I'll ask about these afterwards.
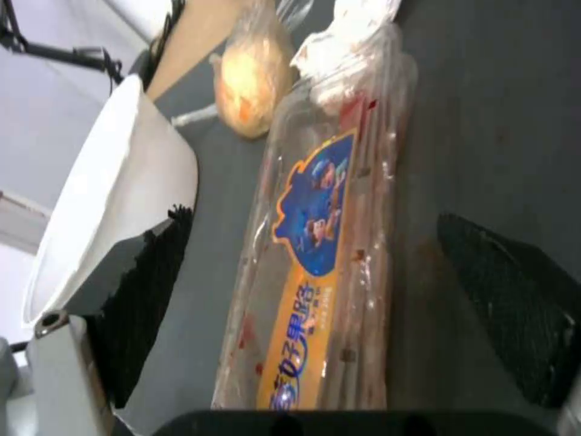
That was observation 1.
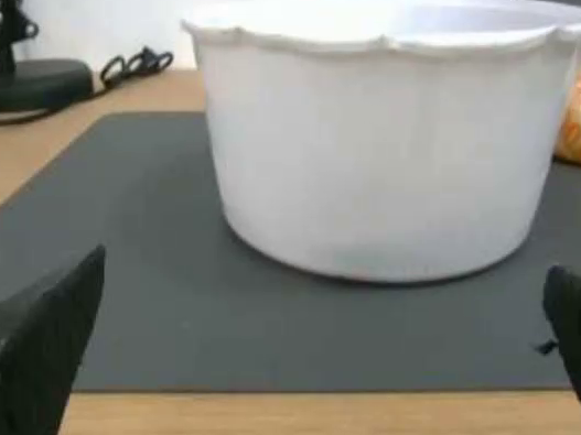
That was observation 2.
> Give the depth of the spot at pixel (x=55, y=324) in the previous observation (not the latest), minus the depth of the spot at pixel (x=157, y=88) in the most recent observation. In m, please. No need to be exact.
-0.61 m.
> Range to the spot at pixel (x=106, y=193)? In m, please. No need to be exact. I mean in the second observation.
Approximately 0.37 m.
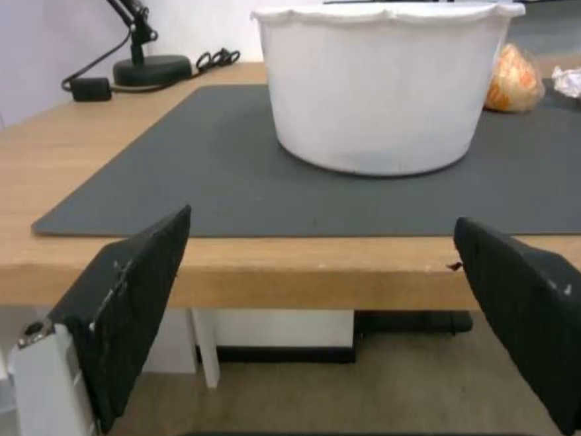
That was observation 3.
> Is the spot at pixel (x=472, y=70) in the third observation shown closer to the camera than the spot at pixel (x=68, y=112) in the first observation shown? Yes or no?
Yes.
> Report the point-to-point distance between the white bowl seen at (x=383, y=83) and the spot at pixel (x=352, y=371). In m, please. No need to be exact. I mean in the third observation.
Approximately 0.99 m.
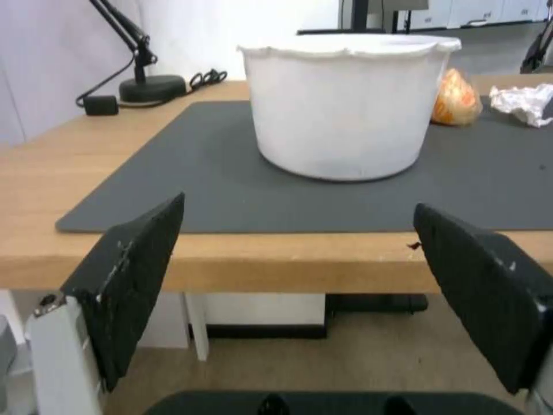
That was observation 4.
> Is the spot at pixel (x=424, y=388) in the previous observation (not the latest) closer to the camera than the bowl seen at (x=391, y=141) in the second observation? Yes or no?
No.
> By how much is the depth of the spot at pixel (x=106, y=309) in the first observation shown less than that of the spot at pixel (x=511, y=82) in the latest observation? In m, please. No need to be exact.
0.57 m.
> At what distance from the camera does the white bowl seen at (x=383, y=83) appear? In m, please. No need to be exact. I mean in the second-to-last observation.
Approximately 0.21 m.
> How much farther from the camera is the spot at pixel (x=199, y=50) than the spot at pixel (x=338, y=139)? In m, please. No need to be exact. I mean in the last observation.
Approximately 0.54 m.
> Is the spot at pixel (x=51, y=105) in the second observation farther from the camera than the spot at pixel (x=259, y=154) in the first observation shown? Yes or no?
Yes.
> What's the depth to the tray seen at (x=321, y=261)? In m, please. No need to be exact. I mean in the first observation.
Approximately 0.15 m.
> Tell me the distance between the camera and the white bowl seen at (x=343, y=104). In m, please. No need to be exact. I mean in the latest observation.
Approximately 0.22 m.
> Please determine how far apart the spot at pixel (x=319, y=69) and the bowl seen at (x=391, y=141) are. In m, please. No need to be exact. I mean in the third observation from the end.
Approximately 0.04 m.
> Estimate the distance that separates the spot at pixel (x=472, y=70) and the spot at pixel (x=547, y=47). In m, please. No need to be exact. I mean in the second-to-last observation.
Approximately 3.36 m.
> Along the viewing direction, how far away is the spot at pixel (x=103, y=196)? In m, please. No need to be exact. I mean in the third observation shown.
Approximately 0.24 m.
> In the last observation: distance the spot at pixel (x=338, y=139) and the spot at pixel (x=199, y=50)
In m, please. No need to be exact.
Approximately 0.67 m.
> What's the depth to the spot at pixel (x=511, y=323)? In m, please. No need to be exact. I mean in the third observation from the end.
Approximately 0.24 m.
